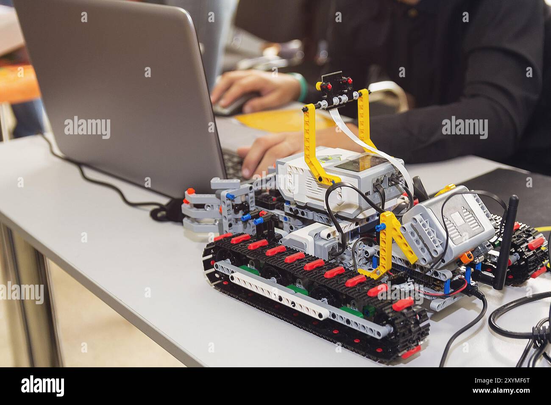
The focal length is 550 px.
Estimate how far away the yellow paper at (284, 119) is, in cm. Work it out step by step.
Edges: (238, 121), (330, 118)
Physical size ≈ 24.2 cm
Size in pixels = sqrt((330 - 238)^2 + (121 - 118)^2) = 92 px
Distance from the camera = focal length * physical size / size in pixels = 550 * 24.2 / 92 = 144.7 cm
